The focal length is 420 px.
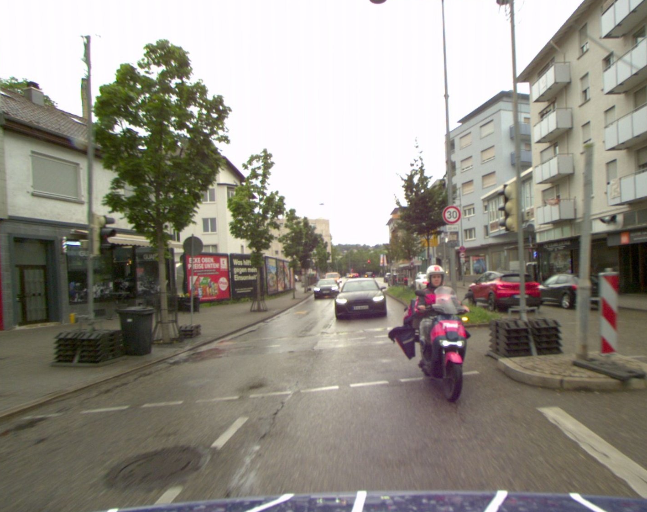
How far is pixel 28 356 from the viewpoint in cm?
1033

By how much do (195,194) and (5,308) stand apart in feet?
26.1

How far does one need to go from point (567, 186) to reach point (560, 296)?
42.4 ft

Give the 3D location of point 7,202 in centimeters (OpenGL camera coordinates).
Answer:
(-1029, 171, -1497)

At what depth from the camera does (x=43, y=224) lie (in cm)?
1589

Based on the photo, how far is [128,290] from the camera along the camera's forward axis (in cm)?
1978

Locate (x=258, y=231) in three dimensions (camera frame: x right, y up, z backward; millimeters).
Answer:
(-2914, 1104, -20227)

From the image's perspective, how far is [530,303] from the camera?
44.2 feet

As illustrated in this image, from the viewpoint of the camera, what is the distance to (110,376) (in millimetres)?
8144

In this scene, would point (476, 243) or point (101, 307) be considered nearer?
point (101, 307)

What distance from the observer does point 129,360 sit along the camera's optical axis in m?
9.39

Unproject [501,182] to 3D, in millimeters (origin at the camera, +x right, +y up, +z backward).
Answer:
(18797, 7639, -42335)

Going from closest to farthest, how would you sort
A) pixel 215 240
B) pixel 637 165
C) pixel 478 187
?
pixel 637 165 → pixel 478 187 → pixel 215 240

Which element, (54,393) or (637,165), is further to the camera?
(637,165)

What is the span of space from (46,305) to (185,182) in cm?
903

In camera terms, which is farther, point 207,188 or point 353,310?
point 353,310

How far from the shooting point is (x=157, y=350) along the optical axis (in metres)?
10.9

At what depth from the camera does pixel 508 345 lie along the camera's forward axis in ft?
20.7

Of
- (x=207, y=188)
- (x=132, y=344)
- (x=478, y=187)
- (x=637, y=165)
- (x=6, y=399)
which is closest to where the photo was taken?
(x=6, y=399)

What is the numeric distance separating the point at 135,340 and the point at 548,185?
28.1m

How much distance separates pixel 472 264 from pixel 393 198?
1289 inches

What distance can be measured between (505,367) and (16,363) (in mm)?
10020

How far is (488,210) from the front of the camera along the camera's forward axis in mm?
41710
